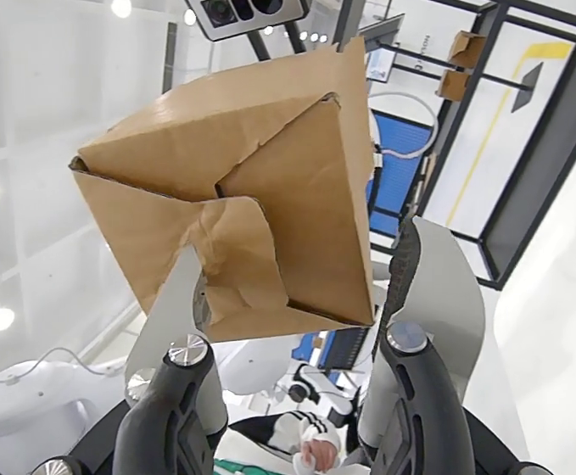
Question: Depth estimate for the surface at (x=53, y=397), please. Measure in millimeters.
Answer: 481

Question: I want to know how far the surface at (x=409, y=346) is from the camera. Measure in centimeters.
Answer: 8.3

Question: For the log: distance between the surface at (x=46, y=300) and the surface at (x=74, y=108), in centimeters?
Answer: 183.7

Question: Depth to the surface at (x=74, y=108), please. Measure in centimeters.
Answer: 379.0

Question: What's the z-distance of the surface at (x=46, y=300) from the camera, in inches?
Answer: 161.6

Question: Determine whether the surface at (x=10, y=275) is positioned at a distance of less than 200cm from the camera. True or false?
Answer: False.

